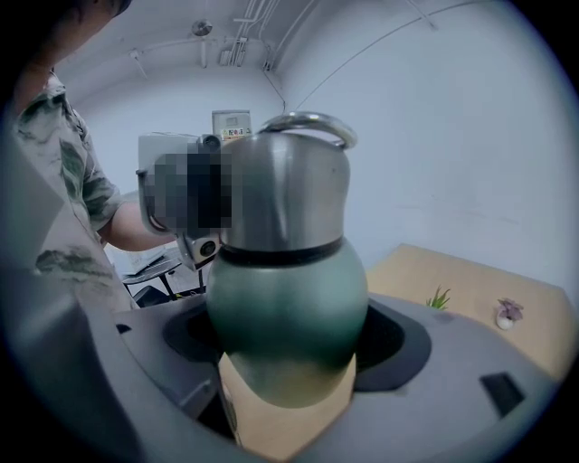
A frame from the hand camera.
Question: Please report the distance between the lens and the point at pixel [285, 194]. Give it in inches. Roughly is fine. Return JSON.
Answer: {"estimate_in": 3}

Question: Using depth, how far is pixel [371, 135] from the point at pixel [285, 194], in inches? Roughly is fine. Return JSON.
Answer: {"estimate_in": 42}

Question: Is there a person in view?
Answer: Yes, at the left edge.

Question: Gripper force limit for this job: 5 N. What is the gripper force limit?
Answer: 5 N

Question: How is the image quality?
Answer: Soft, with fisheye distortion and dark corners.

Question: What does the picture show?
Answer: A wide-angle gripper view of a silver and pale green rounded container held in front of the camera, with a person at the left and a wooden table with small plants at the right.

